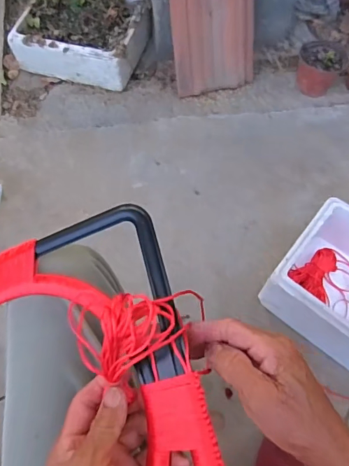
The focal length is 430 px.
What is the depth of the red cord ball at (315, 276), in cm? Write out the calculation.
Endpoints: (288, 271), (328, 301)
Real span ≈ 10.2 cm
Span in pixels = √((328 − 288)² + (301 − 271)²) = 50 px
Distance = focal length × real span ÷ span in pixels = 430 × 10.2 ÷ 50 = 87.7 cm
